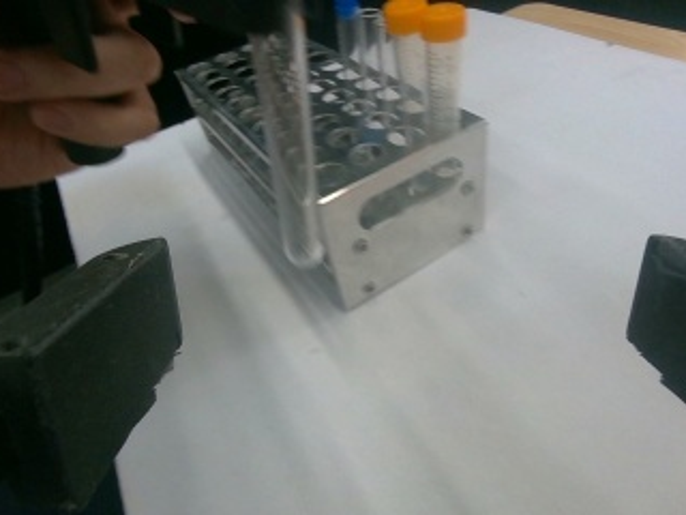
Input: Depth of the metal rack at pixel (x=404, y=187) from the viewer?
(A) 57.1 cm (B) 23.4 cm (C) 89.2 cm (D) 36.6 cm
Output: B
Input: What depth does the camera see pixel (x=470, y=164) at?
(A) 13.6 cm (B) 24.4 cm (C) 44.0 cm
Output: B
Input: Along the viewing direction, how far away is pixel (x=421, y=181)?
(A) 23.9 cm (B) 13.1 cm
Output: A
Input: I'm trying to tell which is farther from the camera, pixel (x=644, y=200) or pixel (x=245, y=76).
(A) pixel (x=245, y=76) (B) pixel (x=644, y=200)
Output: A
